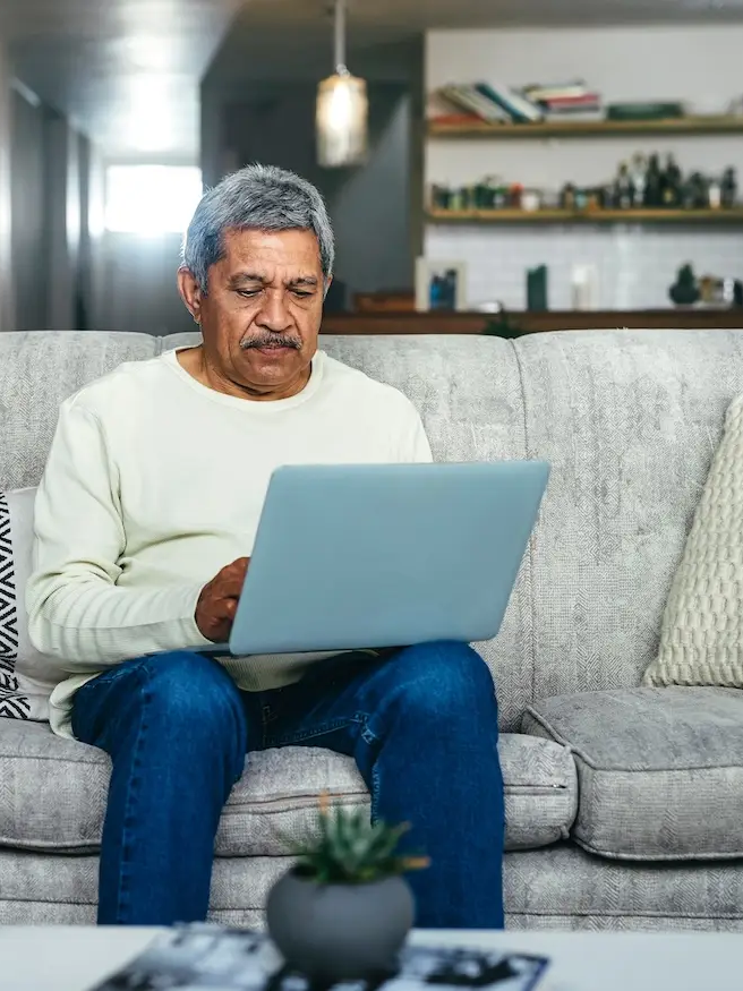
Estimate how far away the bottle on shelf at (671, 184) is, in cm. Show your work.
Endpoints: (670, 154), (671, 208)
Real span ≈ 25.2 cm
Span in the image = √((671 − 670)² + (208 − 154)²) = 54 px
Focal length ≈ 1500 px
Depth = focal length × real span / span in the image = 1500 × 25.2 / 54 = 700.0 cm
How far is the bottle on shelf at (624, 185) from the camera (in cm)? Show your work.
Endpoints: (626, 159), (626, 208)
Real span ≈ 23.5 cm
Span in the image = 208 − 159 = 49 px
Depth = focal length × real span / span in the image = 1500 × 23.5 / 49 = 719.4 cm
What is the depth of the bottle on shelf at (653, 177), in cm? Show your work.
Endpoints: (654, 153), (652, 207)
Real span ≈ 26.1 cm
Span in the image = √((654 − 652)² + (207 − 153)²) = 54 px
Depth = focal length × real span / span in the image = 1500 × 26.1 / 54 = 725.0 cm
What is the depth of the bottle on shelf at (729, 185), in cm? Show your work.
Endpoints: (727, 167), (730, 208)
Real span ≈ 19.5 cm
Span in the image = √((730 − 727)² + (208 − 167)²) = 41 px
Depth = focal length × real span / span in the image = 1500 × 19.5 / 41 = 713.4 cm
